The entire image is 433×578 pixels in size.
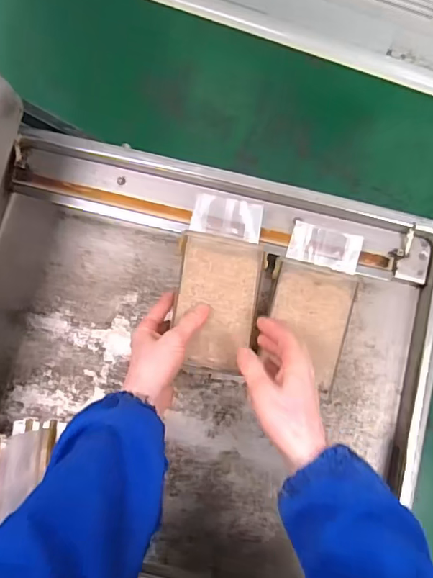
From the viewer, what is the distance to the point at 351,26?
1482 mm

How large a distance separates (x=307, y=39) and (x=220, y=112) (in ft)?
1.135

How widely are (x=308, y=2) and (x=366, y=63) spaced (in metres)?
0.296

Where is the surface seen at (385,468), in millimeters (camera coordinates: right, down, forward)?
(213, 225, 628)

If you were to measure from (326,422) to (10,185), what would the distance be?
518 mm

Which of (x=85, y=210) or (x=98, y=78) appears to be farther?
(x=98, y=78)

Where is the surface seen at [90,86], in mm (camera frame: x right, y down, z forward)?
(-450, -726, 1800)

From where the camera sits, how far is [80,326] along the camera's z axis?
664 millimetres

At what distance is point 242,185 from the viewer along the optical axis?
2.179 ft

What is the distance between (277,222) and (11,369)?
39.6 cm

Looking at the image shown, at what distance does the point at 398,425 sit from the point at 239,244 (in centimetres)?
30.1

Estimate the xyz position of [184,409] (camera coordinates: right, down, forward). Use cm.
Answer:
(-4.1, 15.4, 64.2)

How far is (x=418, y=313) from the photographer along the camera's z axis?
0.651 metres

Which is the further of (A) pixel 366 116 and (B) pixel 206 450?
(A) pixel 366 116

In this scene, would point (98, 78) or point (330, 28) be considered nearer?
point (330, 28)

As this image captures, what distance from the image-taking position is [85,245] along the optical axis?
68.6 cm

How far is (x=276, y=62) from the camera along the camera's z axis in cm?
166.3

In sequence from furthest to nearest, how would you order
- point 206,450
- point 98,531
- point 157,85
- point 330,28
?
1. point 157,85
2. point 330,28
3. point 206,450
4. point 98,531

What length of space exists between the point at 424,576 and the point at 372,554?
0.048 m

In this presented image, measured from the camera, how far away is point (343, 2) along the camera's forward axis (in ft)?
4.664

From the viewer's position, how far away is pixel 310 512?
1.380 feet

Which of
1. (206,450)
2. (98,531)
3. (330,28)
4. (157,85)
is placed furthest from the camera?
(157,85)

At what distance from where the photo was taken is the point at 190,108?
1648mm
